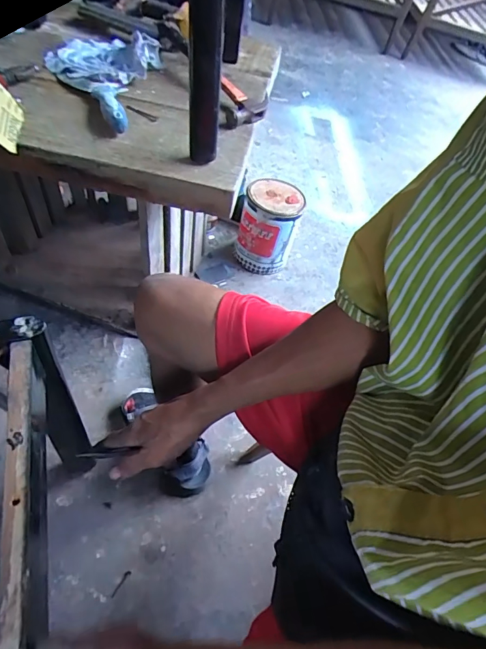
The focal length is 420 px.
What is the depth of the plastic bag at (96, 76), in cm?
60.9
